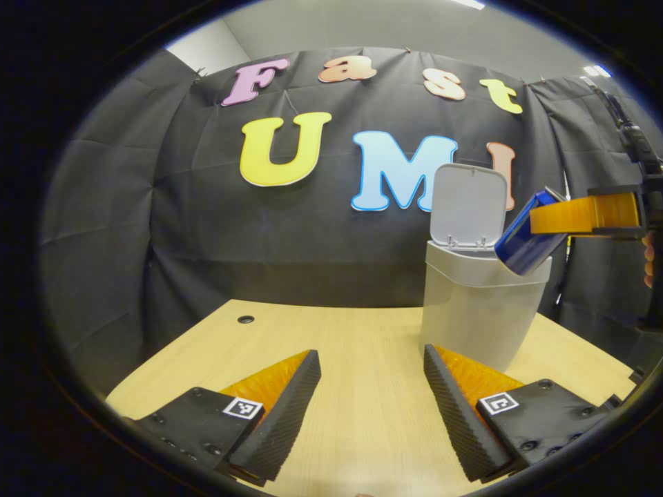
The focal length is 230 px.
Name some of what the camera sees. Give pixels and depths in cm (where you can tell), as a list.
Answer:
- can (523, 241)
- wooden desktop (354, 345): 52.8 cm

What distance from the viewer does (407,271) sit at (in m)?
0.749

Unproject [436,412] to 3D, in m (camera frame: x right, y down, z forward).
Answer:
(0.175, 0.341, 0.260)

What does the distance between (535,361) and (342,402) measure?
49.4cm

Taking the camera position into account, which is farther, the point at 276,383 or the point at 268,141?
the point at 268,141

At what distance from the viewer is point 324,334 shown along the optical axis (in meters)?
0.591

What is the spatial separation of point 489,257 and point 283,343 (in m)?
0.583

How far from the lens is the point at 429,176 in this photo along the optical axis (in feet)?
2.227

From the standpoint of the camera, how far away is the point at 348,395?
1.131 feet

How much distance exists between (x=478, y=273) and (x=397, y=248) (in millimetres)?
458

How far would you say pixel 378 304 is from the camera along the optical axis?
78.0 centimetres

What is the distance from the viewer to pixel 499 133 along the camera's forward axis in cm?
61.2

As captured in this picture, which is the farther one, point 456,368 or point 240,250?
point 240,250

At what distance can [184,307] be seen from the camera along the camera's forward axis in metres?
0.853

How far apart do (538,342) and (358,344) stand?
0.548 m

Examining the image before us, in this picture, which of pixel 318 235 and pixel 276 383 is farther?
pixel 318 235

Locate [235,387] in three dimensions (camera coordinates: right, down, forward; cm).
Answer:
(-5.5, 8.1, 8.7)

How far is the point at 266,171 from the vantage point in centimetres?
72.1
